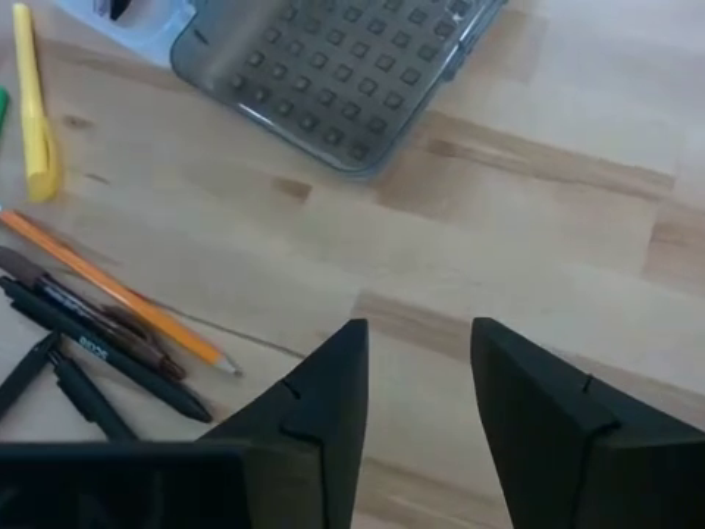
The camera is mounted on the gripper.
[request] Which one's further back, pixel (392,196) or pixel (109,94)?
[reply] pixel (109,94)
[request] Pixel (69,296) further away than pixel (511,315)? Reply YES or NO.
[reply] YES
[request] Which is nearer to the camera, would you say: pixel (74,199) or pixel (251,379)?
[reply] pixel (251,379)
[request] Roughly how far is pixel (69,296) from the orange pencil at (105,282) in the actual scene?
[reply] 1.9cm
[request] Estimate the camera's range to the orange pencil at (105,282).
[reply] 27.6cm
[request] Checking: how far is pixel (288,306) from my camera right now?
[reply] 25.7cm
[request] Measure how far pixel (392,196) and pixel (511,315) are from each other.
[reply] 8.8cm
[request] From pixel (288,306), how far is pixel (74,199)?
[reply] 14.9cm
